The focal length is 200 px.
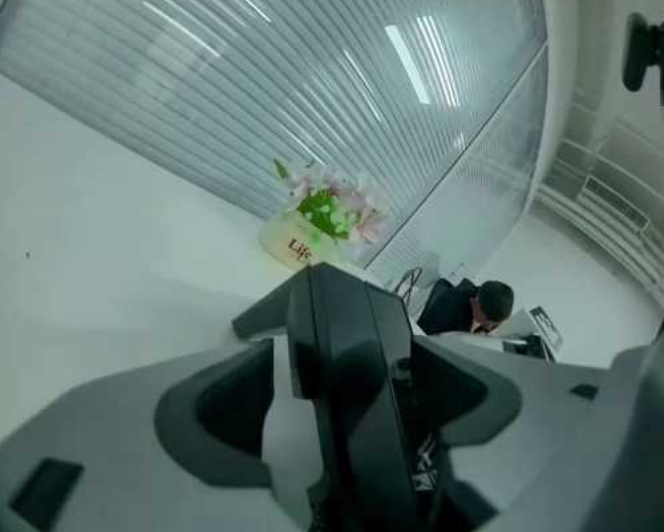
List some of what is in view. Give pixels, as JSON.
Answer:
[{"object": "seated person", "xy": [482, 303]}, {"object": "telephone", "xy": [348, 418]}]

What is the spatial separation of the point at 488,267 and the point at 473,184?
179.6cm

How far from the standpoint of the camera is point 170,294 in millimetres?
131

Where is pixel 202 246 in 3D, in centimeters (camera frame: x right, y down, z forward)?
(-14.0, -1.8, 19.7)

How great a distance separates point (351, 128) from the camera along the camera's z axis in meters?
0.371

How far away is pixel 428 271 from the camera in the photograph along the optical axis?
1048mm

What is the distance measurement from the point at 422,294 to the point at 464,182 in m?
0.687

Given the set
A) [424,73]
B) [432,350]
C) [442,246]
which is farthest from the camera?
[442,246]

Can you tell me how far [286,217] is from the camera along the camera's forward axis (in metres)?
0.281

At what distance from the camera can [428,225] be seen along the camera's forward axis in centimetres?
74.7

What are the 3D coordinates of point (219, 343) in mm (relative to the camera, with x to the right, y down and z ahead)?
(-82, 59, 135)

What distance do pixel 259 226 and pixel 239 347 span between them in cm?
28.9

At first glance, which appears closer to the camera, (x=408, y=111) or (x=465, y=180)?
(x=408, y=111)

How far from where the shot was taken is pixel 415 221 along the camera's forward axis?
0.664 meters

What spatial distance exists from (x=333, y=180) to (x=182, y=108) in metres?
0.268

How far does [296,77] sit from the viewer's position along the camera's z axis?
25.5cm

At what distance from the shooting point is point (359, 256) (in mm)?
687

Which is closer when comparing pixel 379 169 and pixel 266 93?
pixel 266 93
